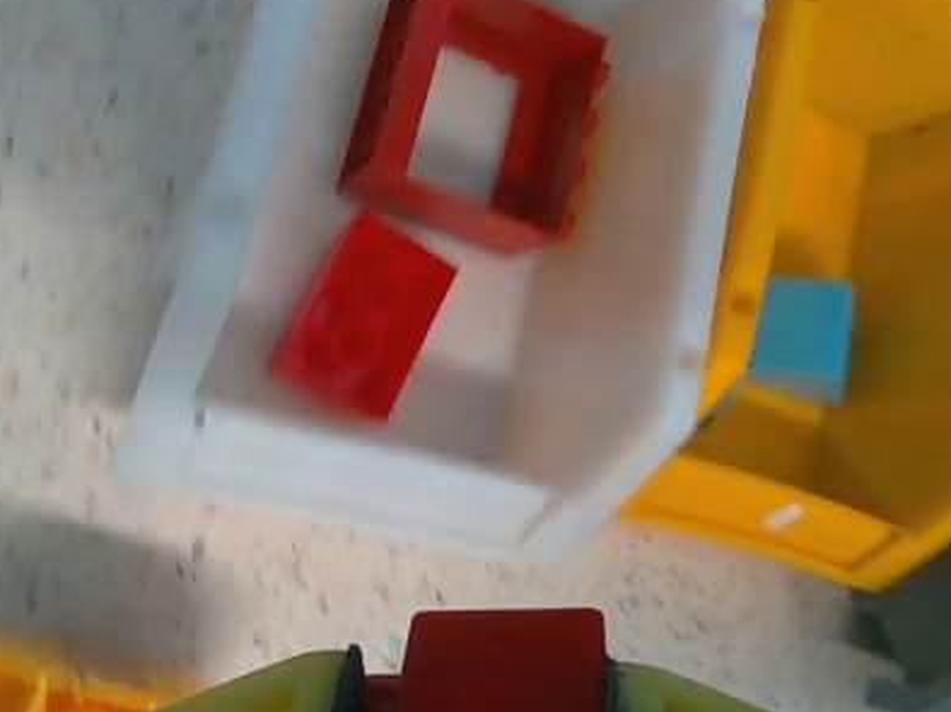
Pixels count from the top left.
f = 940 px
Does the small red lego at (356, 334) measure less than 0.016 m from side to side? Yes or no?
No.
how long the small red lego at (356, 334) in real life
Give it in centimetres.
4.8 cm.
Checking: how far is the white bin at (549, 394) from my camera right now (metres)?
0.267 m.
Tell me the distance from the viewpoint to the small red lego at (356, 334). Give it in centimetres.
24.2 cm.
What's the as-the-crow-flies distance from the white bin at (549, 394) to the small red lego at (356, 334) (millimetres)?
60 mm.
